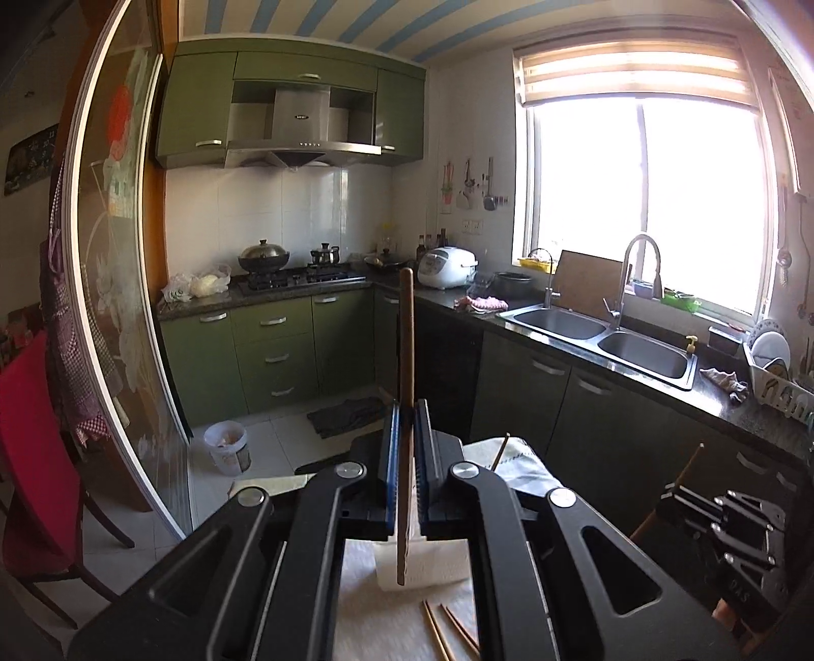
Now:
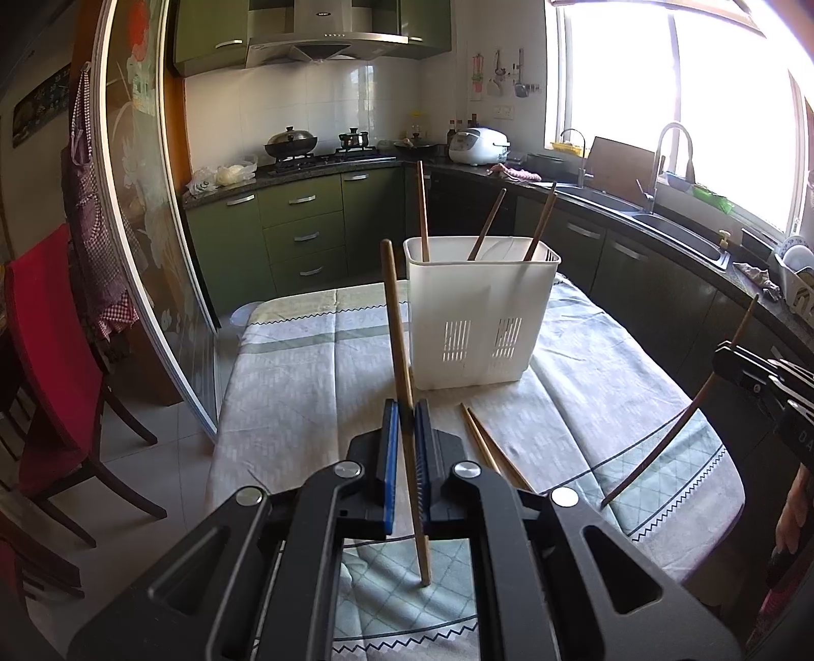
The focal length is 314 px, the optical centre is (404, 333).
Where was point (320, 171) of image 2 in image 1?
[291, 292]
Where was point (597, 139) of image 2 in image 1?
[564, 253]
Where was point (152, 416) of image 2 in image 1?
[129, 519]
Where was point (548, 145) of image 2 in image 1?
[515, 262]
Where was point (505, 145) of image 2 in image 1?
[473, 265]
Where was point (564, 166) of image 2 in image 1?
[532, 285]
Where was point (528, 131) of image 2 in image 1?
[496, 247]
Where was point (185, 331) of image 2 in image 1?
[160, 450]
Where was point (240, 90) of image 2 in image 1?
[218, 191]
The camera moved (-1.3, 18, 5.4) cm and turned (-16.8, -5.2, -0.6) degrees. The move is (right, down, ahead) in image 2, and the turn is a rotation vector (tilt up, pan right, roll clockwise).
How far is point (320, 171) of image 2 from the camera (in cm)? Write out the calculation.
In image 1: (291, 292)
Lens distortion: too large to triangulate
Depth: about 149.9 cm
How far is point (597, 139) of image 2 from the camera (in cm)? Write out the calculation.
In image 1: (564, 253)
Lens distortion: too large to triangulate
Depth: about 111.4 cm
